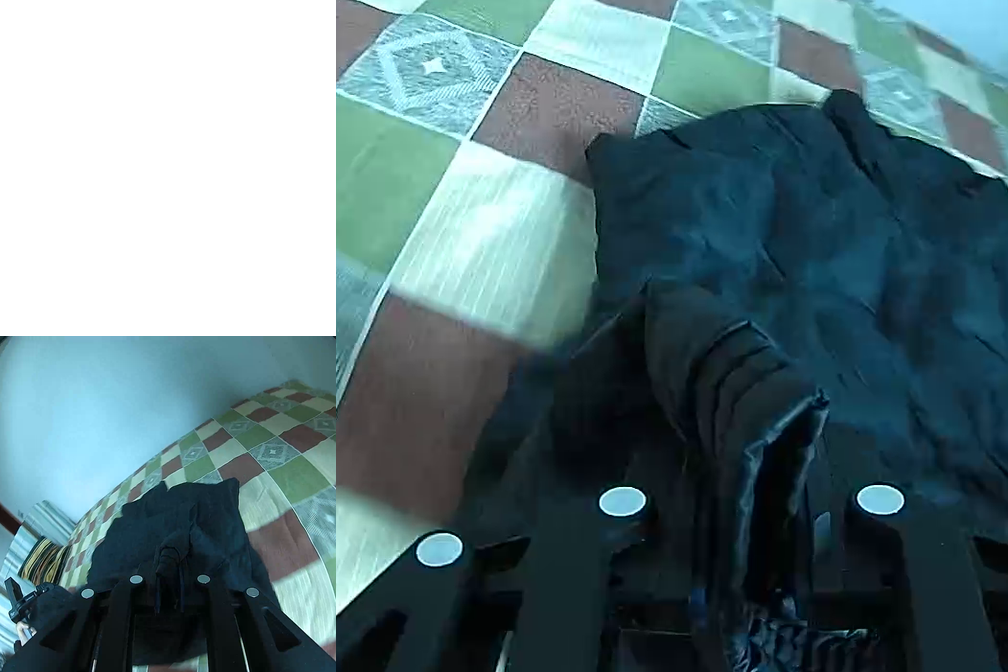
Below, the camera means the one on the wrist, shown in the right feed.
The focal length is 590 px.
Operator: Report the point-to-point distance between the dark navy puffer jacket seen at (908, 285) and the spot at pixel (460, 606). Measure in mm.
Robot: 342 mm
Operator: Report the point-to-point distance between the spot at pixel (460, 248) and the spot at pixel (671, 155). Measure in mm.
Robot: 135 mm
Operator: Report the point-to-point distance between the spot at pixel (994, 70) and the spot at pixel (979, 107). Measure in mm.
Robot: 168 mm
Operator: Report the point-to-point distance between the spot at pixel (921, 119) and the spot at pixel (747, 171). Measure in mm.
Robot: 289 mm
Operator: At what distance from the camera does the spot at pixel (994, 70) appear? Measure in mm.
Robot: 689 mm
